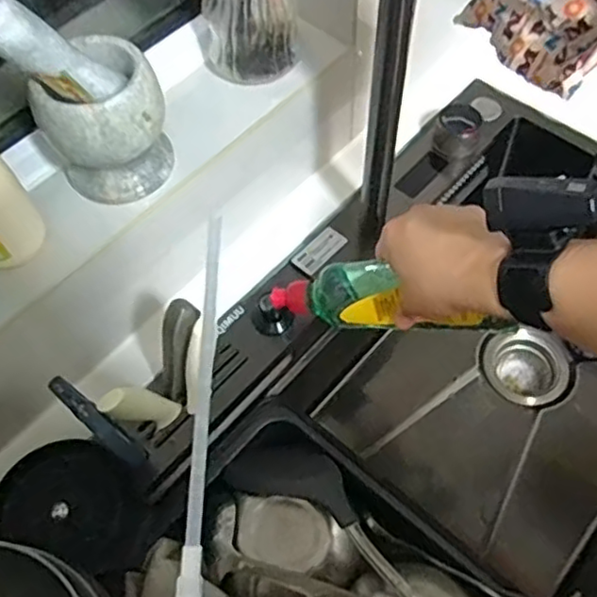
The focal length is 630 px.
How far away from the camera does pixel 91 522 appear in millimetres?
530

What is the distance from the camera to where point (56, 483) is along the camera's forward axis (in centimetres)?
52.7

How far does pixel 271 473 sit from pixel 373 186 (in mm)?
299

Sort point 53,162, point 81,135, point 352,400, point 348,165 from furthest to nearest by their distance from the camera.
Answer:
point 352,400 > point 348,165 > point 53,162 > point 81,135

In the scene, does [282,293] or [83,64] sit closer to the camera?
[83,64]

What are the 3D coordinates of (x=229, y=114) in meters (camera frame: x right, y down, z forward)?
(-0.071, -0.190, 0.661)

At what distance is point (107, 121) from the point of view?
0.470 meters

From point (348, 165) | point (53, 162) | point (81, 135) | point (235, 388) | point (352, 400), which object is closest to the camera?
point (81, 135)

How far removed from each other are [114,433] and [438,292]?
0.852ft

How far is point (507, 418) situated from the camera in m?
0.794

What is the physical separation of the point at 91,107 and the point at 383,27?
226 millimetres

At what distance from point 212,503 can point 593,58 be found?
1.530 feet

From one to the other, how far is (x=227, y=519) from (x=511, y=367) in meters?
0.484

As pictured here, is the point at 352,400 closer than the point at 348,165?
No

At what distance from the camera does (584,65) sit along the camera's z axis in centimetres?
34.1

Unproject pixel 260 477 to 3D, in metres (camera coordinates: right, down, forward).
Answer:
(-0.036, 0.172, 0.609)

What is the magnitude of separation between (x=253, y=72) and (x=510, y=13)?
285 millimetres

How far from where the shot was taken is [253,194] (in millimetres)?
693

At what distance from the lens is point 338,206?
2.330ft

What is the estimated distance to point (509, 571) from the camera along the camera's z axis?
103.6 cm

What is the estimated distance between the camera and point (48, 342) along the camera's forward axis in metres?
0.579

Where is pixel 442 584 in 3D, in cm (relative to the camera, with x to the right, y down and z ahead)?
(12.8, 25.4, 55.8)

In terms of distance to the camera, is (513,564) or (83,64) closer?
(83,64)
